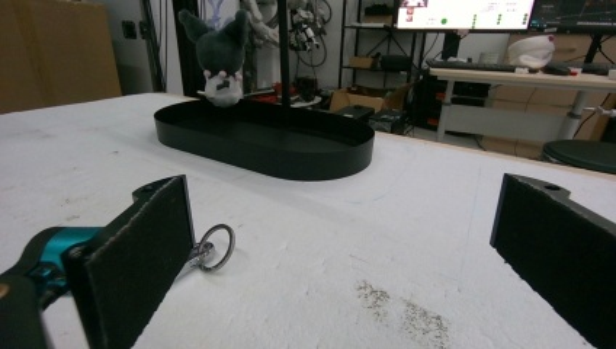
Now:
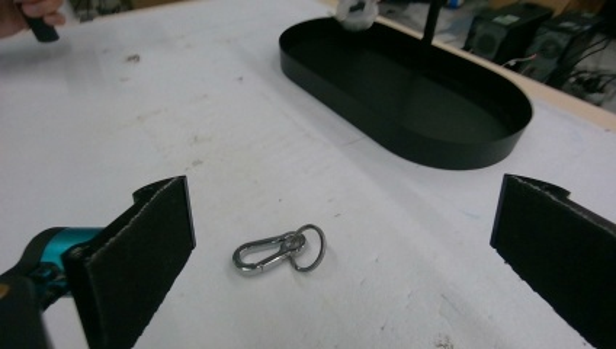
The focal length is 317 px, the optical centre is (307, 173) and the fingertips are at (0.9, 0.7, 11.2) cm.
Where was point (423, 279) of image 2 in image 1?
[331, 249]
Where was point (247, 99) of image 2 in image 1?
[127, 164]
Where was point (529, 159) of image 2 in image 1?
[384, 164]
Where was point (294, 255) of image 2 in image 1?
[203, 260]
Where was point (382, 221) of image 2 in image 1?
[283, 221]
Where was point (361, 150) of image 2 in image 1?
[250, 181]
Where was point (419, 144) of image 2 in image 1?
[299, 162]
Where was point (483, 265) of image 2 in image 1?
[375, 229]
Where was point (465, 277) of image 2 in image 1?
[364, 239]
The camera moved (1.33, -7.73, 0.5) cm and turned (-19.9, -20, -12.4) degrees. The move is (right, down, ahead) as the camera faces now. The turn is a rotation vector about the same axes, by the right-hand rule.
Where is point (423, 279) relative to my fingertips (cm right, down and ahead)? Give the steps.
Match in image 1: (331, 249)
Lens distortion: small
Without the rotation = (331, 249) rotated by (19.9, 20, 12.4) degrees = (442, 155)
Shift in y = 155 - 279 = -124 px
Pixels from centre = 155 - 173 = -18 px
Depth = (focal length * move down - pixels from centre * move ahead) / shift = (317 * (-7.73) - (-18) * 0.5) / (-124) = (-2450.41 - (-9)) / (-124) = -2441.41 / (-124) = 19.7 cm
Right of the camera = (x - centre x) * depth / focal length = (423 - 307) * 19.7 / 317 = 7.2 cm
Down from the camera = (y - centre y) * depth / focal length = (279 - 173) * 19.7 / 317 = 6.6 cm
From the fingertips = (right, down, depth) - fingertips = (7.2, 6.6, 19.7) - (0.9, 0.7, 11.2) = (6.3, 5.9, 8.5) cm
Would closing now pinch that exact spot? no
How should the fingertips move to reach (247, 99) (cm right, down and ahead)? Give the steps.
Match in image 1: (127, 164)
Lens distortion: small
Without the rotation = (127, 164) rotated by (19.9, 20, 12.4) degrees = (262, 29)
Shift in y = 29 - 99 = -70 px
Pixels from centre = 29 - 173 = -144 px
Depth = (focal length * move down - pixels from centre * move ahead) / shift = (317 * (-7.73) - (-144) * 0.5) / (-70) = (-2450.41 - (-72)) / (-70) = -2378.41 / (-70) = 34.0 cm
Right of the camera = (x - centre x) * depth / focal length = (247 - 307) * 34.0 / 317 = -6.4 cm
Down from the camera = (y - centre y) * depth / focal length = (99 - 173) * 34.0 / 317 = -7.9 cm
From the fingertips = (right, down, depth) - fingertips = (-6.4, -7.9, 34.0) - (0.9, 0.7, 11.2) = (-7.3, -8.6, 22.8) cm
Would closing now pinch that exact spot? no
